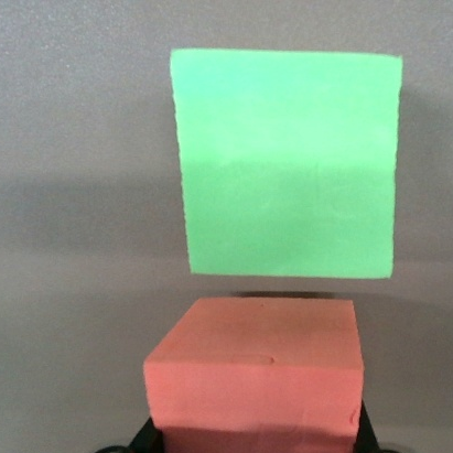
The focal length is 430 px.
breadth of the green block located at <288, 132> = 5.9 cm
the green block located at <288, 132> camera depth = 11.4 cm
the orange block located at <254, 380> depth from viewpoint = 11.7 cm
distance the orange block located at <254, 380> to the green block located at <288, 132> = 6.8 cm
